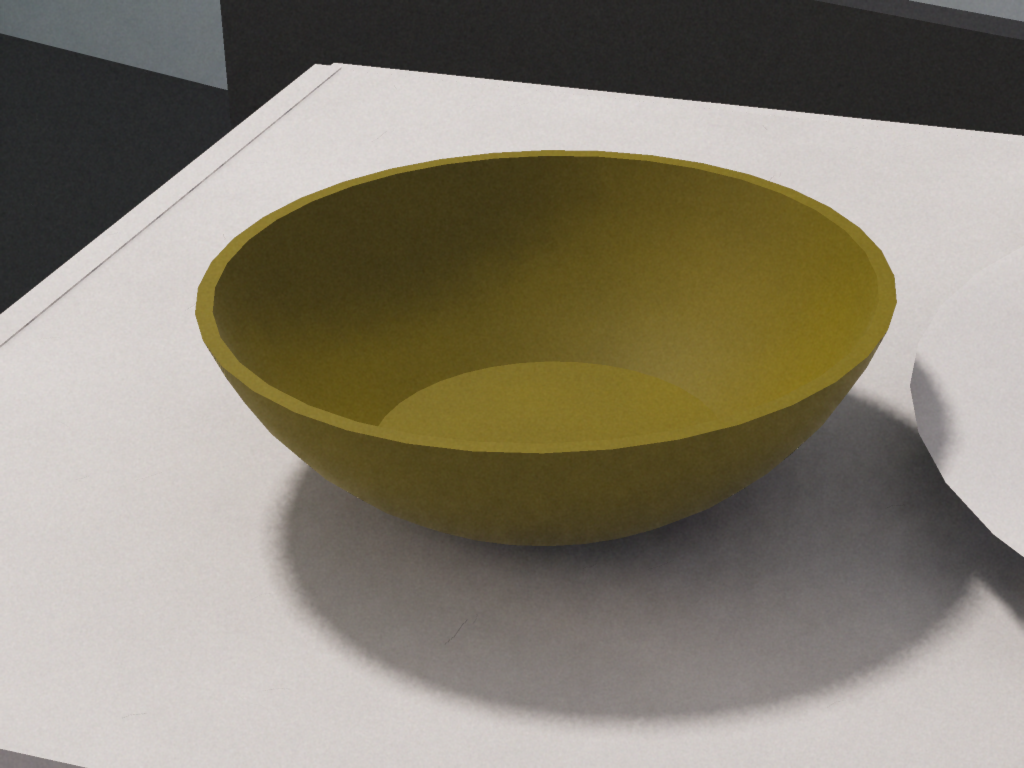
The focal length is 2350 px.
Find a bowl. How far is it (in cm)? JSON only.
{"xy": [546, 336], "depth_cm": 45.0}
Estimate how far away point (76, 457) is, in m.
0.43
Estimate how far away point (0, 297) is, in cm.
319.8
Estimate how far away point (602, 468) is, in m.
0.35
